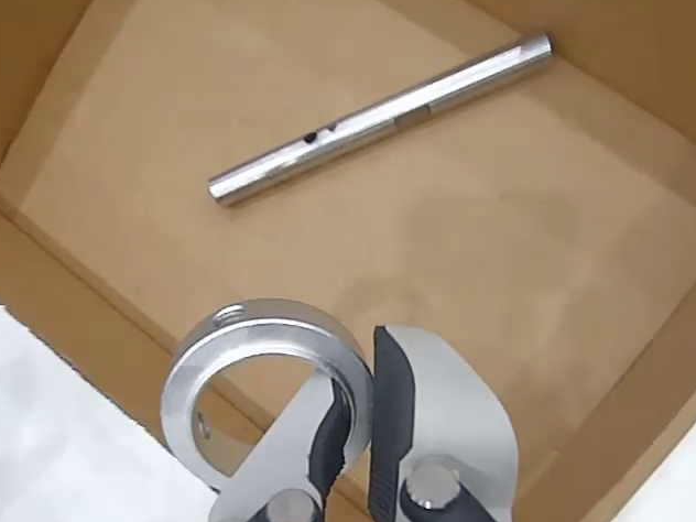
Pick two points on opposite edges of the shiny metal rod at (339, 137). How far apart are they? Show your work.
Physical size ≈ 15.6 cm
Edges: (211, 193), (550, 45)
Apparent size = √((550 - 211)² + (193 - 45)²) = 370 px
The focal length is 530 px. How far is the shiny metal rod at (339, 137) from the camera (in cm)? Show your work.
Distance from the camera = focal length · physical size / apparent size = 530 · 15.6 / 370 = 22.3 cm
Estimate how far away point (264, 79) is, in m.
0.245
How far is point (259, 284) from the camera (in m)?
0.247
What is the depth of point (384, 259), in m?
0.236
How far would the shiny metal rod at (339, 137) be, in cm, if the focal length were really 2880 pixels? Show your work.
Distance from the camera = focal length · physical size / apparent size = 2880 · 15.6 / 370 = 121.4 cm
